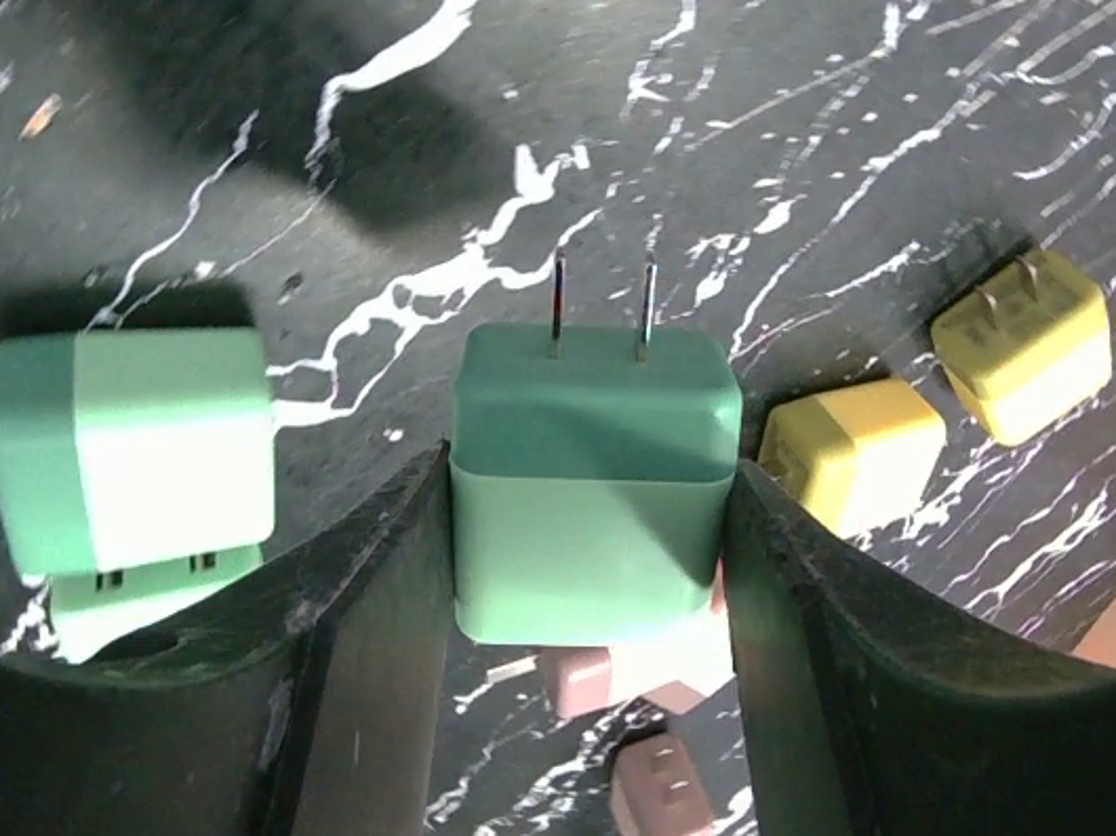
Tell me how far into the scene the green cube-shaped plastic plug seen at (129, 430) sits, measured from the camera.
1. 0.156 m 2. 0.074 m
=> 1
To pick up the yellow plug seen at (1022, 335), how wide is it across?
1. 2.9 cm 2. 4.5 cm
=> 2
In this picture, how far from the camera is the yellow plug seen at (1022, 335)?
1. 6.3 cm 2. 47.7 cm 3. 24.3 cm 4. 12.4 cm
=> 3
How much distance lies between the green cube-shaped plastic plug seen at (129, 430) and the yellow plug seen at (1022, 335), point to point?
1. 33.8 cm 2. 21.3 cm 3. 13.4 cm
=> 2
